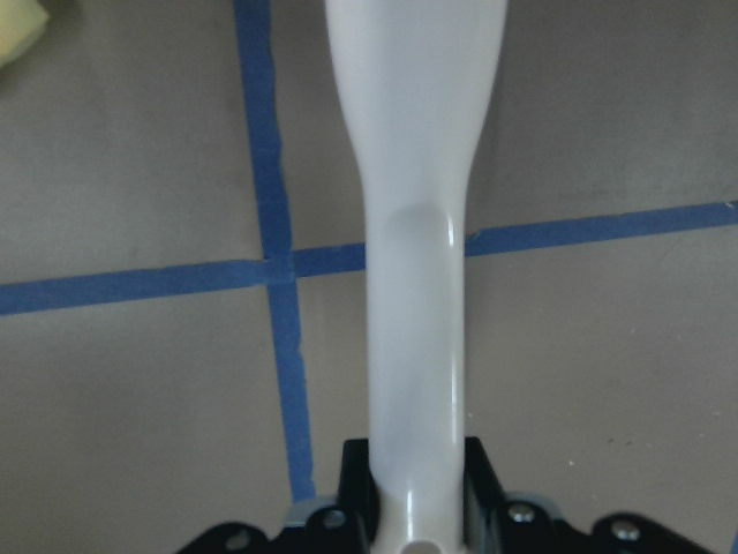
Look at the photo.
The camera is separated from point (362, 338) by 19.5 cm.
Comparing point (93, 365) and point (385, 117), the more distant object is point (93, 365).
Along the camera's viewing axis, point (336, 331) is 19.1 cm out.
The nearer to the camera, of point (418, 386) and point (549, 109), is point (418, 386).
